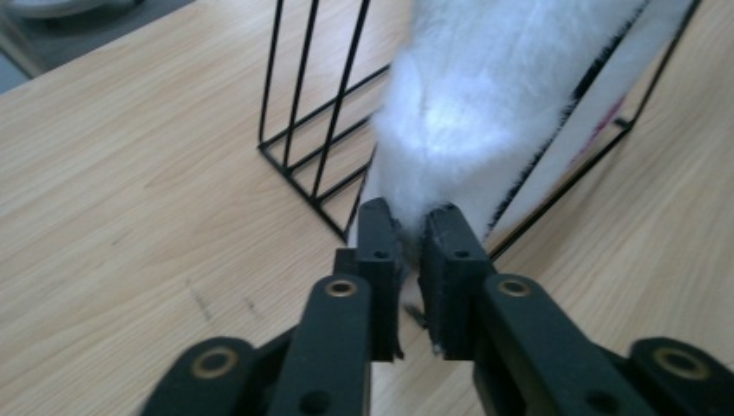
In this picture, how far from the camera is the point at (170, 330)?
Looks like 19.7 cm.
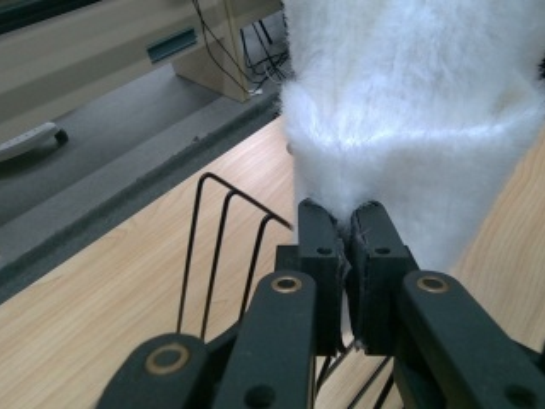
In this picture, how far from the camera is the point at (513, 275)?
Looks like 34.3 cm.
